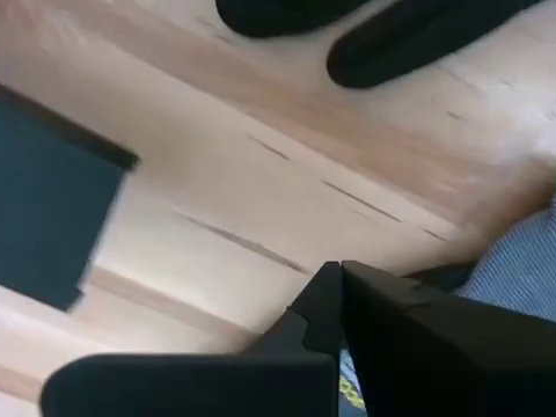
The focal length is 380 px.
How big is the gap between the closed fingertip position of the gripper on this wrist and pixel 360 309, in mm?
27

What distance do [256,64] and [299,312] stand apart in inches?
3.30

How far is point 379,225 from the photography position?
144 mm

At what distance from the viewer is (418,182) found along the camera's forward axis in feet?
0.442

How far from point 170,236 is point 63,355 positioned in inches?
3.81

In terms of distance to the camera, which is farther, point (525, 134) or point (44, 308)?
point (44, 308)

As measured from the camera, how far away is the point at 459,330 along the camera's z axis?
0.050 metres

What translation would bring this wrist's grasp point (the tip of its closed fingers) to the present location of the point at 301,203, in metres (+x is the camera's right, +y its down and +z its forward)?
(-0.009, -0.021, 0.035)

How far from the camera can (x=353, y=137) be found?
0.425ft

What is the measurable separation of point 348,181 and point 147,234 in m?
0.083

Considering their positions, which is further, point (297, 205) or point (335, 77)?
point (297, 205)

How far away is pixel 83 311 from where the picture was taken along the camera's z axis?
17.7 centimetres

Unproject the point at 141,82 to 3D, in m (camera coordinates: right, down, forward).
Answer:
(-0.045, -0.042, 0.128)

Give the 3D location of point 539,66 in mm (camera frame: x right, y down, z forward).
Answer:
(83, -45, 113)

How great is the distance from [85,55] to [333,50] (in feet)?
0.264

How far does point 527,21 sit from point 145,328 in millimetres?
192

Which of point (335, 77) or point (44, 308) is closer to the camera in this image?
point (335, 77)

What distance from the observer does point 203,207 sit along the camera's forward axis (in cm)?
14.7

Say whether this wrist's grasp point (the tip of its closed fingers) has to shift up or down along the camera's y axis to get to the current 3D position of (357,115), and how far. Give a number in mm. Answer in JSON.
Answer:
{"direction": "up", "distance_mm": 51}

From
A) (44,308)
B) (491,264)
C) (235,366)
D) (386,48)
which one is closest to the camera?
(235,366)

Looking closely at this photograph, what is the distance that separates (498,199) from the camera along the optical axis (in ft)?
0.442

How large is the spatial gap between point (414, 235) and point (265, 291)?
0.067 meters

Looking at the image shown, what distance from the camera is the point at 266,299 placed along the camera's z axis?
0.165m

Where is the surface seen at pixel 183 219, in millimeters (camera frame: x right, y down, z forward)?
(-37, 4, 150)

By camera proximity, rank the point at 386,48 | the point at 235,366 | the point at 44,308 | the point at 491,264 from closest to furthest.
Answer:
the point at 235,366
the point at 386,48
the point at 491,264
the point at 44,308

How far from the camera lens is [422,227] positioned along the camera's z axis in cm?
14.3

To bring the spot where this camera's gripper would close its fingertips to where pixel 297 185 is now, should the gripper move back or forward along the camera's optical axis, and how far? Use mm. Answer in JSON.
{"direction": "forward", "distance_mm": 32}
